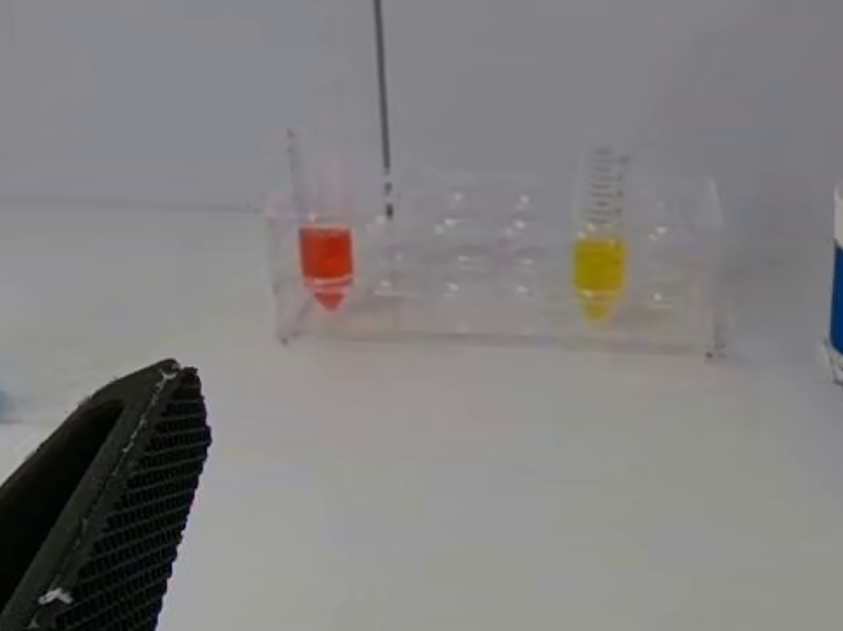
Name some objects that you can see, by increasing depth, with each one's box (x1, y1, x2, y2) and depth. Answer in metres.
plastic test tube: [572, 146, 627, 323], 0.582 m
plastic test tube: [289, 132, 355, 311], 0.597 m
clear test tube rack: [264, 149, 723, 356], 0.658 m

